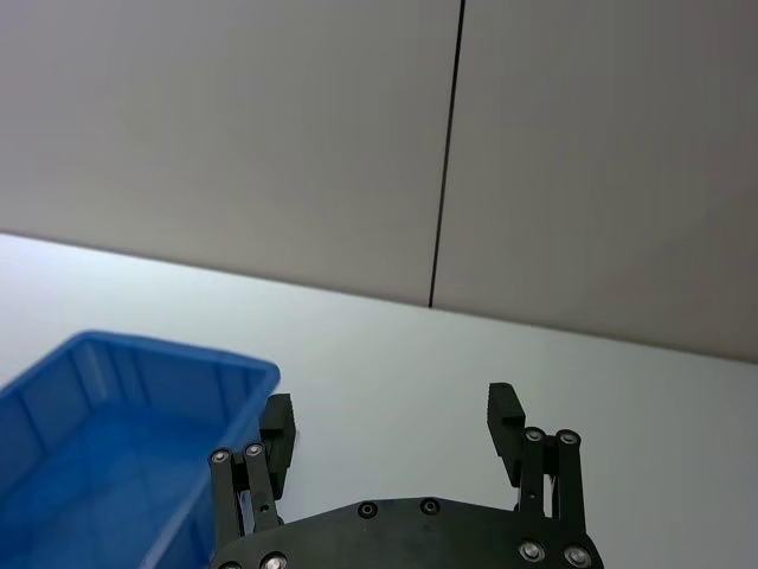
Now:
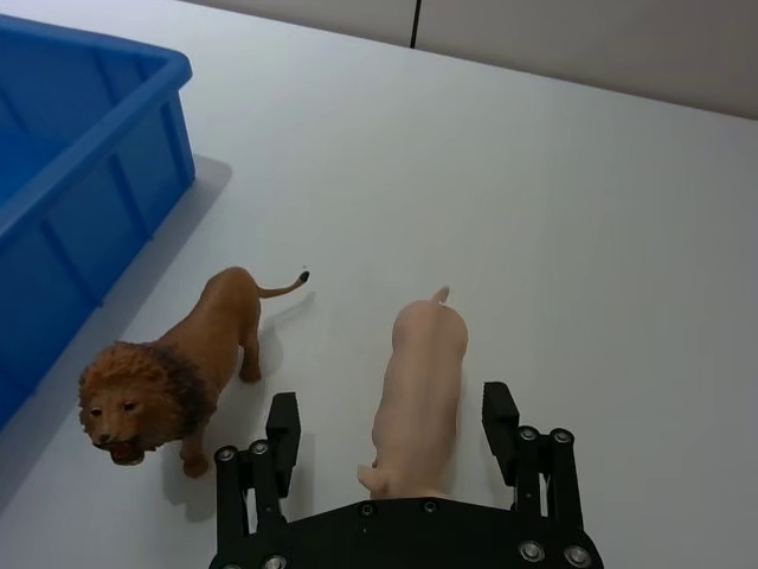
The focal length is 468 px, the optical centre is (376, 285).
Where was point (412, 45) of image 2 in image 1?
[430, 305]
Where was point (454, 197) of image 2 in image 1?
[472, 447]
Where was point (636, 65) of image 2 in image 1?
[606, 316]
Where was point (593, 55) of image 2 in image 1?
[571, 309]
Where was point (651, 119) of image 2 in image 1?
[626, 359]
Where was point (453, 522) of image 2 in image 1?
on the gripper
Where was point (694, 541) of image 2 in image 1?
out of view
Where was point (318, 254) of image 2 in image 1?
hidden
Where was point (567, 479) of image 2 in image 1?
on the gripper
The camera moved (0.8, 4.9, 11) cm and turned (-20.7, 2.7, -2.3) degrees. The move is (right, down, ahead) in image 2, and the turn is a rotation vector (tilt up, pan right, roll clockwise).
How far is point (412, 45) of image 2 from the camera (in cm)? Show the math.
Match in image 1: (430, 305)
Lens distortion: small
With the camera's turn undone = (430, 305) rotated by (20.7, -2.7, 2.3) degrees = (412, 133)
Shift in y = 133 - 45 = 88 px
Pixels from centre = 133 - 285 = -152 px
Depth = (focal length * move down - pixels from centre * move ahead) / shift = (468 * 4.9 - (-152) * 11) / 88 = (2293.2 - (-1672)) / 88 = 3965.2 / 88 = 45.1 cm
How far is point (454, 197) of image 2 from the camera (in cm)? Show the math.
Match in image 1: (472, 447)
Lens distortion: small
With the camera's turn undone = (472, 447) rotated by (20.7, -2.7, 2.3) degrees = (441, 274)
Shift in y = 274 - 197 = 77 px
Pixels from centre = 274 - 285 = -11 px
Depth = (focal length * move down - pixels from centre * move ahead) / shift = (468 * 4.9 - (-11) * 11) / 77 = (2293.2 - (-121)) / 77 = 2414.2 / 77 = 31.4 cm
